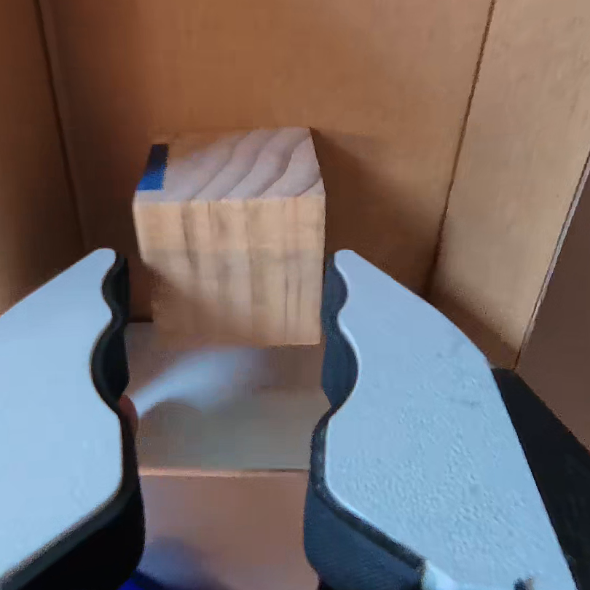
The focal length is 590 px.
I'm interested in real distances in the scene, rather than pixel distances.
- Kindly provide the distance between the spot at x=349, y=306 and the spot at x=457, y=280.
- 5.9 cm
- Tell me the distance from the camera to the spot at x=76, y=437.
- 7.7 cm
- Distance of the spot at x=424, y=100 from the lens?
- 14.7 cm
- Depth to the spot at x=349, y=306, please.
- 10.8 cm
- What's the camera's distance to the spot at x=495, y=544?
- 7.0 cm
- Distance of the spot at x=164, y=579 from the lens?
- 27.1 cm
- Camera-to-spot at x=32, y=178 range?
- 12.4 cm
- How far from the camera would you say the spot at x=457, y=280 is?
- 15.8 cm
